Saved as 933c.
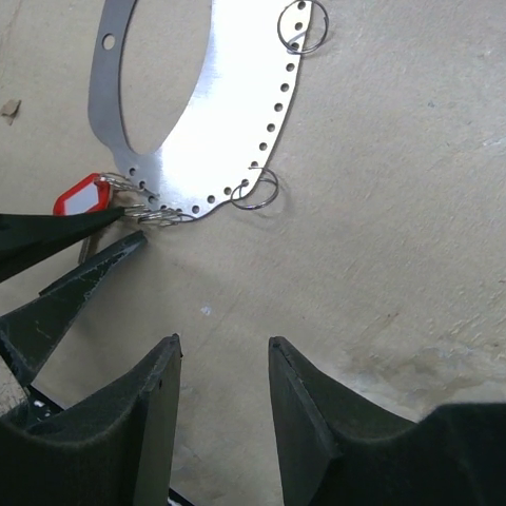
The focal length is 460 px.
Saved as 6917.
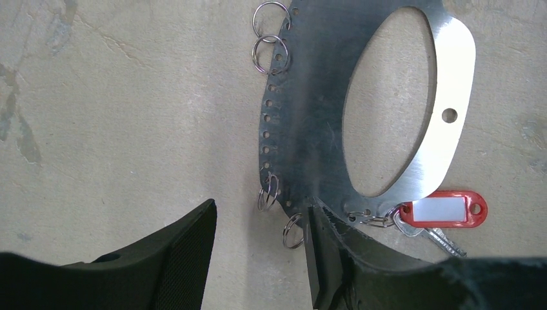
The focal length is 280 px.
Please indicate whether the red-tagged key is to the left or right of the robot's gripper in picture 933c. left
